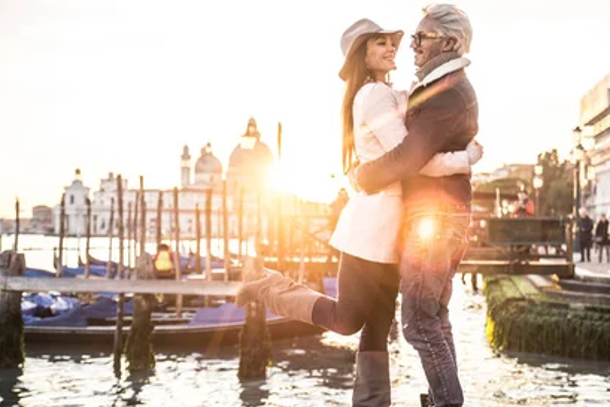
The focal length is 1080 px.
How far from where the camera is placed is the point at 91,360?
17.8m

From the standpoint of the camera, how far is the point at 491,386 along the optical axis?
45.2ft

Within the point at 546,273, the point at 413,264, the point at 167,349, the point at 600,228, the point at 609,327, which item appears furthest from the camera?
the point at 600,228

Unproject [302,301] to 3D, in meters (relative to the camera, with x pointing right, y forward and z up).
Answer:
(-0.01, 4.38, -0.40)

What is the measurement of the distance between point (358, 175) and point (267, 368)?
12238mm

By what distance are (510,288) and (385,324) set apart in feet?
58.8

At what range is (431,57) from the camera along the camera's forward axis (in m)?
4.24

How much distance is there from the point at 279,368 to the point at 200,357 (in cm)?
208

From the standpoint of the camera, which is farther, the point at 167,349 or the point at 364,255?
the point at 167,349

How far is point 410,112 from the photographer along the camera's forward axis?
13.7 ft

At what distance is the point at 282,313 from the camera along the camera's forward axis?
4395mm

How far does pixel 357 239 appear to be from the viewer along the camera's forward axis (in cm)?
416

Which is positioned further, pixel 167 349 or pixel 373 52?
pixel 167 349

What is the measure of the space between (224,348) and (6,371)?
160 inches

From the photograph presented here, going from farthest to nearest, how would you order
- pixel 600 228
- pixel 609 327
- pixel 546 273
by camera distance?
pixel 600 228
pixel 546 273
pixel 609 327

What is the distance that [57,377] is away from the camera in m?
15.7

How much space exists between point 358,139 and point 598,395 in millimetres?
9329

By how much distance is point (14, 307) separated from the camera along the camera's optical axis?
16.4 metres

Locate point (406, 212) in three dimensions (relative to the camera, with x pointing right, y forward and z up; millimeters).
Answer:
(388, 4118, -34)

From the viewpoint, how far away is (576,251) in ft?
132

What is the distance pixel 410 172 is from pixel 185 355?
1467 cm

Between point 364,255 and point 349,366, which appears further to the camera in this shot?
point 349,366

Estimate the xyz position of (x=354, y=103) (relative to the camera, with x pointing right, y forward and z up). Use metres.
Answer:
(0.20, 4.28, 0.40)
